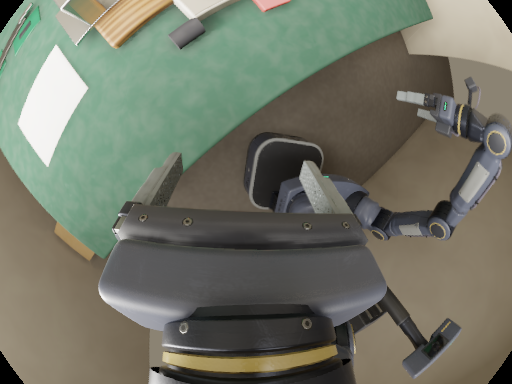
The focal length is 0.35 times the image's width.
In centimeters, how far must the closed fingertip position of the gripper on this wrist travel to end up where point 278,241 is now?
10.6

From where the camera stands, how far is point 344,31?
0.350m

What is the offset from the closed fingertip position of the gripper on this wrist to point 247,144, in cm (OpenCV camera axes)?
(-4.7, -30.2, 105.4)

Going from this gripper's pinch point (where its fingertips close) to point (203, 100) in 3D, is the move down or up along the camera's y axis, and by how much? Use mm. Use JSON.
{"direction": "up", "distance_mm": 193}

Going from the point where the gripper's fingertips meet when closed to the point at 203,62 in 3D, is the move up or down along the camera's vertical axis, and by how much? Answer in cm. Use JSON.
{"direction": "up", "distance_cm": 27.7}

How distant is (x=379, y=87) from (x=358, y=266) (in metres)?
1.901

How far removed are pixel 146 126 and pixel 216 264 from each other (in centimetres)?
44.4

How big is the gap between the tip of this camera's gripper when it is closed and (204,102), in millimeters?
312

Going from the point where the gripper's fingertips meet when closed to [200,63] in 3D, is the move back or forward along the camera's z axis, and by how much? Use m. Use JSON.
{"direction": "forward", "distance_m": 0.173}

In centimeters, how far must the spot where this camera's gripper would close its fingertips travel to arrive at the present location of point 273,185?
97.3

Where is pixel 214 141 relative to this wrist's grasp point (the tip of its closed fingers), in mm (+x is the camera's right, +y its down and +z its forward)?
(-93, -103, 276)

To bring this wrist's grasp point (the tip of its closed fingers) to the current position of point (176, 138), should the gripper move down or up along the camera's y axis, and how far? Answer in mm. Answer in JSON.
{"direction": "up", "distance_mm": 108}

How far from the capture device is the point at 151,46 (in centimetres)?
27.6

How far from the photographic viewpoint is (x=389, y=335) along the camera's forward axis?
70.3 centimetres

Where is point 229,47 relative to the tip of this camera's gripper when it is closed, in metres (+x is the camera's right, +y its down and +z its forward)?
(-0.051, -0.317, 0.169)

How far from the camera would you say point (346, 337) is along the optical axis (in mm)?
187

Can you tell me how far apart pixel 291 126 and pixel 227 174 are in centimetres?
57.7

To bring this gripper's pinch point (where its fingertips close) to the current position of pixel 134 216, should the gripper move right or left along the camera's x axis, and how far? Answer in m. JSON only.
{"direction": "left", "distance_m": 0.041}

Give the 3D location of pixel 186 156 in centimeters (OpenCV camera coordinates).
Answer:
(-17.8, -9.1, 43.5)

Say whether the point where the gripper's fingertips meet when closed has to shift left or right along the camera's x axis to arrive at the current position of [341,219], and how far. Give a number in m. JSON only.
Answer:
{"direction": "right", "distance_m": 0.054}
